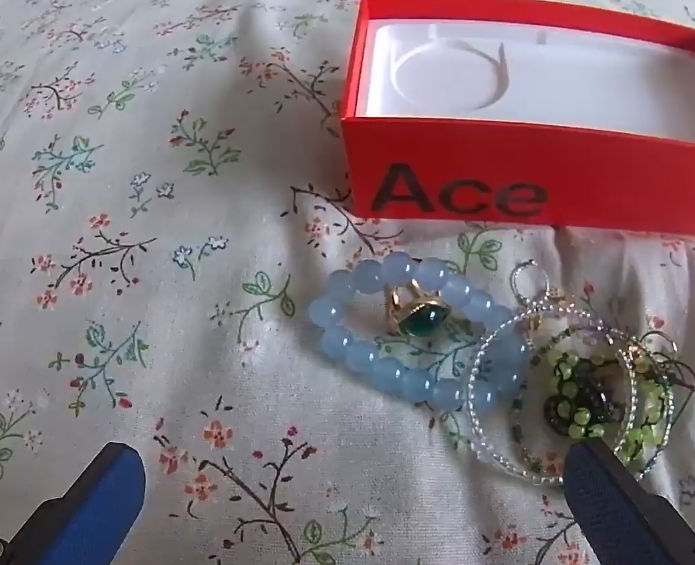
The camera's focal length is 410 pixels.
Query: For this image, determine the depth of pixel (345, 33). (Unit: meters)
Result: 0.274
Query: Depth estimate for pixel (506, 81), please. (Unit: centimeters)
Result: 19.6
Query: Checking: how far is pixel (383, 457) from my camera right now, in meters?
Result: 0.155
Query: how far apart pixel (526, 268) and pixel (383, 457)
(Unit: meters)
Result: 0.095
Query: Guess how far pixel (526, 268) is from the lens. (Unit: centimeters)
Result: 19.1
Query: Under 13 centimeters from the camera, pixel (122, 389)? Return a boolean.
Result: false
